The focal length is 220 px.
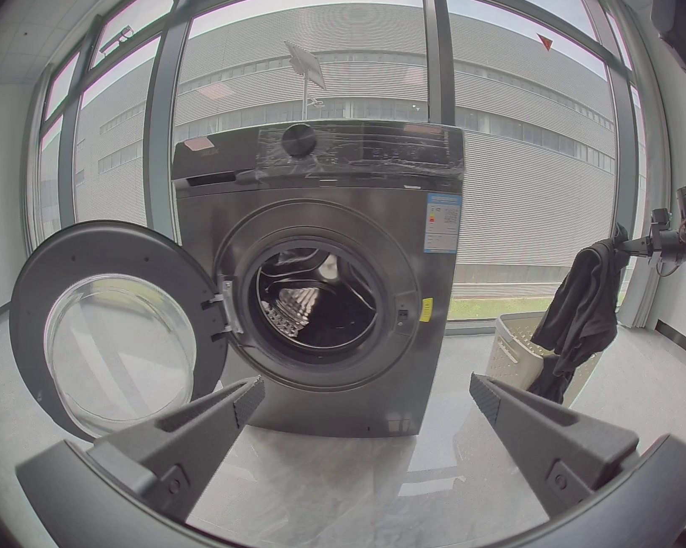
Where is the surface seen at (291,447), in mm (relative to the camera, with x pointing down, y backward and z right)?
(539, -568, -170)

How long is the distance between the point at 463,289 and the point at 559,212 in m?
0.762

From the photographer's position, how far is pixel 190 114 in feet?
3.012

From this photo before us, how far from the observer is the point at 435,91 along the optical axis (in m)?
0.712

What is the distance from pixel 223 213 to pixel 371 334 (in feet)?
1.303

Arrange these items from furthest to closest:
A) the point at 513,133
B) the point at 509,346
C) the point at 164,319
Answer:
the point at 513,133 → the point at 509,346 → the point at 164,319

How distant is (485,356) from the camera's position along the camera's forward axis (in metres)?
0.906

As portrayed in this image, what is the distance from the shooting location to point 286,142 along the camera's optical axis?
0.343m

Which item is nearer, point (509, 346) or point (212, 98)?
point (509, 346)

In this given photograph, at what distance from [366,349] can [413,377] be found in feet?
0.475

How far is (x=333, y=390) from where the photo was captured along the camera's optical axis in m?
0.519

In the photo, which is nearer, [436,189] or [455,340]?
[436,189]

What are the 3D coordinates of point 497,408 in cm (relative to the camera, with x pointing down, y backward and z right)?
(5.4, -6.5, 6.0)

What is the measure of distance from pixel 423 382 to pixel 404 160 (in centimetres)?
50.4

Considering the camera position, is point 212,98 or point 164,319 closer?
point 164,319

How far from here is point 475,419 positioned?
1.979 feet

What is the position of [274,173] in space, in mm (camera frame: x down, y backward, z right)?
(-178, -360, -124)

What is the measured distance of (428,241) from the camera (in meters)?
0.382

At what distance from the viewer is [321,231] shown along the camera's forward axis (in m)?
0.402

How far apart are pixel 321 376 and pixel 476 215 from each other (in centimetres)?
99.9

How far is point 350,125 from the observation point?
1.090 ft

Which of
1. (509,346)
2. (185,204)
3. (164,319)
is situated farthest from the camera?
(509,346)

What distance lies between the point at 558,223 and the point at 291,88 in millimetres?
1636
